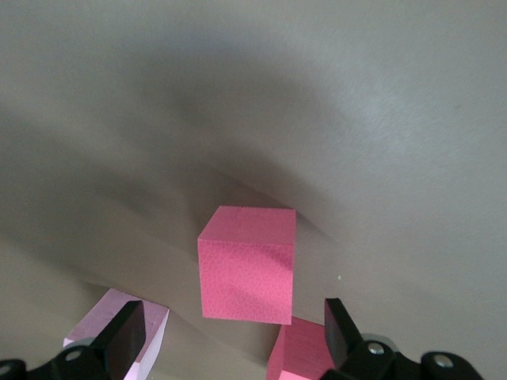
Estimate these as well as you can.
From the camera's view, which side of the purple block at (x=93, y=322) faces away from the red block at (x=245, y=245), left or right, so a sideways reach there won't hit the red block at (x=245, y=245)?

left

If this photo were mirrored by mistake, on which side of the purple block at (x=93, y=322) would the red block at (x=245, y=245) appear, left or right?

left

